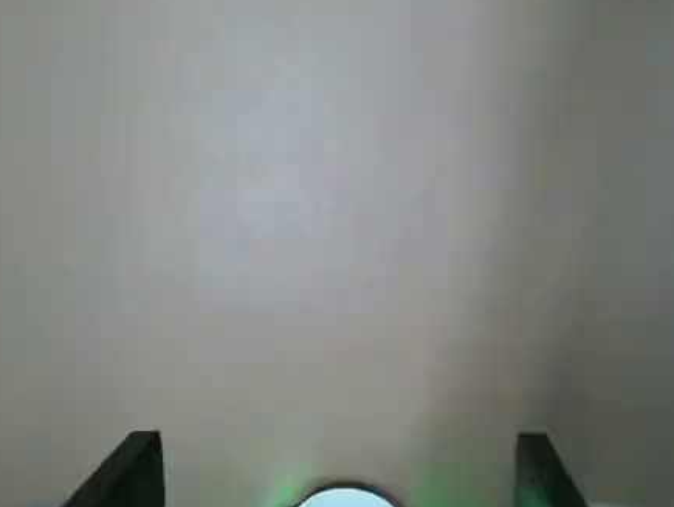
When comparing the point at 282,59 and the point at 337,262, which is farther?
the point at 337,262

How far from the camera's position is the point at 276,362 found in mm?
676

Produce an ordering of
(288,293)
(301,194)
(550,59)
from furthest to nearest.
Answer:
(288,293), (301,194), (550,59)

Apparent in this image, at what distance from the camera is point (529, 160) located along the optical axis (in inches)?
22.28

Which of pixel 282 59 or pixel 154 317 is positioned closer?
pixel 282 59

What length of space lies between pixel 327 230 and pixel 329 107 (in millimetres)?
123

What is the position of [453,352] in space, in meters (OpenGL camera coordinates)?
(0.126, -0.107, -0.646)

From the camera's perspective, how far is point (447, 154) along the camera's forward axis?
0.574m

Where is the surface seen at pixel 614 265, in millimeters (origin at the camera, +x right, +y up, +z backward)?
(281, -13, -591)

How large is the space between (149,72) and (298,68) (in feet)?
0.471

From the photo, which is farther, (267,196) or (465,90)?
(267,196)

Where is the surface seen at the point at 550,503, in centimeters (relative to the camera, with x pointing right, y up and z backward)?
(3.9, -4.5, -10.7)

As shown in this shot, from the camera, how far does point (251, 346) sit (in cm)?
67.3

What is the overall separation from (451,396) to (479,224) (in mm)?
202

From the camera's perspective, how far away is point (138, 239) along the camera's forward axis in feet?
2.115

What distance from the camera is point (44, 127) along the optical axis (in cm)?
61.5

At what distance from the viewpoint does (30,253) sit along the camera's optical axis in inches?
26.23

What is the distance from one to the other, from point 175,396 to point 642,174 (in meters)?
0.556

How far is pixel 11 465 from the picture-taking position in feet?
2.536

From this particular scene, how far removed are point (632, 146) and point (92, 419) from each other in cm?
67.0

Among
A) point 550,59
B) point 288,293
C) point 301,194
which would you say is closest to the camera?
point 550,59

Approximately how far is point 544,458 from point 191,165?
53.9cm

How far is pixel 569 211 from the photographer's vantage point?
1.897ft
